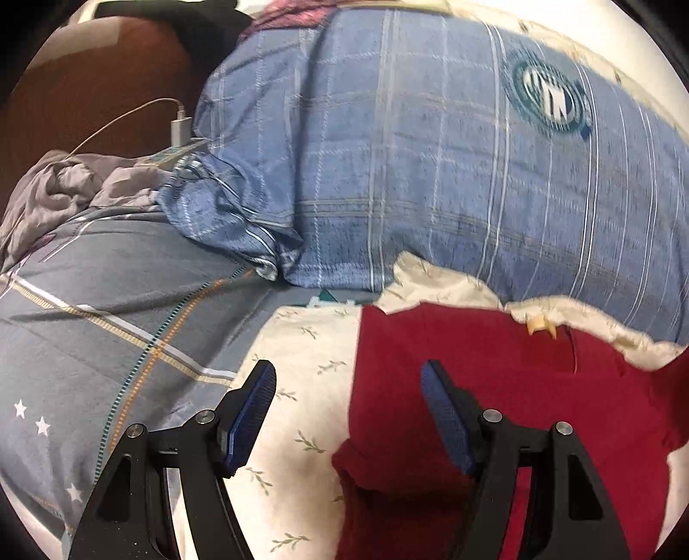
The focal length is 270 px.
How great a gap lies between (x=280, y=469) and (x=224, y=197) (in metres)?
0.302

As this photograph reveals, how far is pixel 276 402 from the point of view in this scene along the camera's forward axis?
199mm

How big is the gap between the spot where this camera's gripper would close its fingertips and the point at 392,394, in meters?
0.062

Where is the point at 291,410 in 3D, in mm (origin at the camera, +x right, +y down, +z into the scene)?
(-45, 93, 192)

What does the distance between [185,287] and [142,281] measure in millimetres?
49

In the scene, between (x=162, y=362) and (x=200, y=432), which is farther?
(x=162, y=362)

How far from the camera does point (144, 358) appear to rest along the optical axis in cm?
18.0

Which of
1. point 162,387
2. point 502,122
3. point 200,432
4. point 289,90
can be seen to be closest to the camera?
point 200,432

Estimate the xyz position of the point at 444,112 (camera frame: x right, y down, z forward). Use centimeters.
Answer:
(11.9, -22.2, 25.7)

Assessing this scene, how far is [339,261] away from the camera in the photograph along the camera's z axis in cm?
35.4

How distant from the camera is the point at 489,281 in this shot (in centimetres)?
30.4

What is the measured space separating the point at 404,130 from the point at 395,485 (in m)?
0.349

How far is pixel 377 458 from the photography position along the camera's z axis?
0.137 m

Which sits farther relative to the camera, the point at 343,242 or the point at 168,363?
the point at 343,242

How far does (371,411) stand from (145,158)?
47.7 centimetres

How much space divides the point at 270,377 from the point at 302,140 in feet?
1.045

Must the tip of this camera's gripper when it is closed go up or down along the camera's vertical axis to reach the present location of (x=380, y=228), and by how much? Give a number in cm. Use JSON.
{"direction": "up", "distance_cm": 11.2}

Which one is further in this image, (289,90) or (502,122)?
(289,90)

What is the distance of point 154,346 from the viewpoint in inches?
7.58

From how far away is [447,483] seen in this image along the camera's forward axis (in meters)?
0.118

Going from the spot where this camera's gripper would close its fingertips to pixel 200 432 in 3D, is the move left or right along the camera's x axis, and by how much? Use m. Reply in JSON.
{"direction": "left", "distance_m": 0.045}

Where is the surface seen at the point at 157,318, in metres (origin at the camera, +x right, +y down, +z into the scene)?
(-0.182, 0.024, 0.205)

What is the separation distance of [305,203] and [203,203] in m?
0.133

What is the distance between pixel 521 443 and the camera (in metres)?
0.060

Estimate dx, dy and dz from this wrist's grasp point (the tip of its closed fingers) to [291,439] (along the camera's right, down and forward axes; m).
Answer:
(-0.041, 0.073, 0.040)

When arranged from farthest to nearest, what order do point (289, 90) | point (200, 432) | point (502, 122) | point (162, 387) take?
point (289, 90) → point (502, 122) → point (162, 387) → point (200, 432)

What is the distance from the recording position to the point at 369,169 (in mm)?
297
